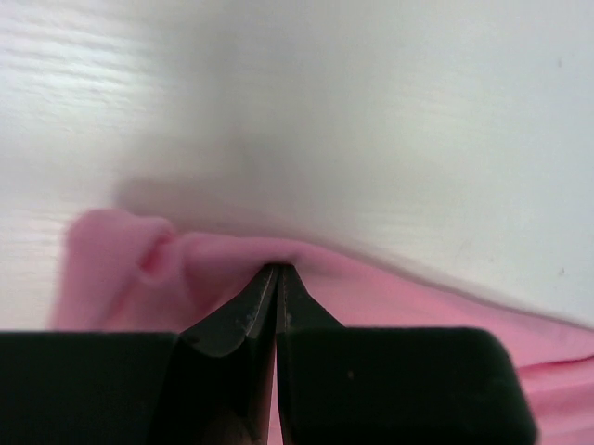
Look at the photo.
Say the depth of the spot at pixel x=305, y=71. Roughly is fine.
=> 13 cm
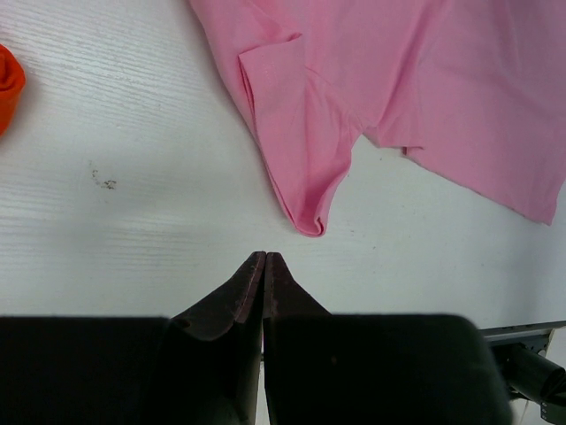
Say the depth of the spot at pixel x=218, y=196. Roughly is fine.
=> 26 cm
